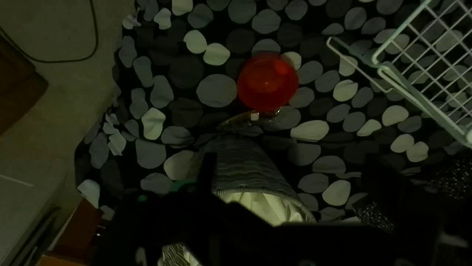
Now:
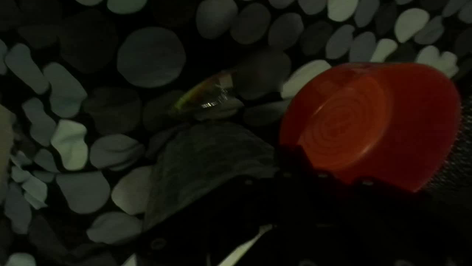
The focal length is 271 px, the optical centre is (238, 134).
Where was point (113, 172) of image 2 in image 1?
[171, 148]
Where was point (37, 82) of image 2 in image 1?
[147, 81]
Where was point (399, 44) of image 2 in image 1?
[382, 126]
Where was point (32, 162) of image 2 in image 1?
[120, 124]
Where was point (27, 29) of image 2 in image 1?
[154, 53]
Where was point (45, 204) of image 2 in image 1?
[120, 154]
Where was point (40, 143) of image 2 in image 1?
[133, 116]
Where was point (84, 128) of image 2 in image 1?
[164, 117]
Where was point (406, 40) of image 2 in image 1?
[389, 125]
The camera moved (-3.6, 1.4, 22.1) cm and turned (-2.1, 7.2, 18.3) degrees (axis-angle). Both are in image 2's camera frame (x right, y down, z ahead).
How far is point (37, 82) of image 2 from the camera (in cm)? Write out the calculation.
In image 1: (147, 81)
Lens distortion: small
Corrected for the turn = (147, 81) rotated by (2.1, -7.2, -18.3) degrees = (92, 106)
Shift in x = 92 - 37 = 55 px
Pixels from centre = 92 - 238 = -146 px
Depth = (focal length * move right - pixels from centre * move ahead) / shift = (271 * (-3.6) - (-146) * 22.1) / 55 = (-975.6 - (-3226.6)) / 55 = 2251 / 55 = 40.9 cm
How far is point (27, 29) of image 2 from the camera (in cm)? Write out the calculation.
In image 1: (154, 53)
Lens distortion: small
Corrected for the turn = (154, 53) rotated by (2.1, -7.2, -18.3) degrees = (90, 76)
Shift in x = 90 - 27 = 63 px
Pixels from centre = 90 - 238 = -148 px
Depth = (focal length * move right - pixels from centre * move ahead) / shift = (271 * (-3.6) - (-148) * 22.1) / 63 = (-975.6 - (-3270.8)) / 63 = 2295.2 / 63 = 36.4 cm
